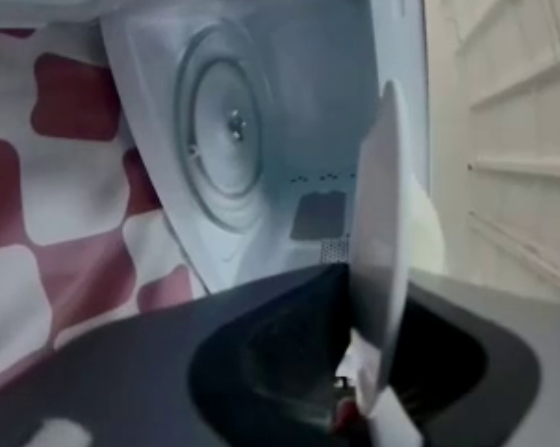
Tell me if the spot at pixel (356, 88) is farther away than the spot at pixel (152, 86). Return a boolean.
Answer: true
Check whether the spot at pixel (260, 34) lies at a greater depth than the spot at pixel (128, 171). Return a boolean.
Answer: true
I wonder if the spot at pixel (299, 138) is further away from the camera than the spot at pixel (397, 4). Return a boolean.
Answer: true
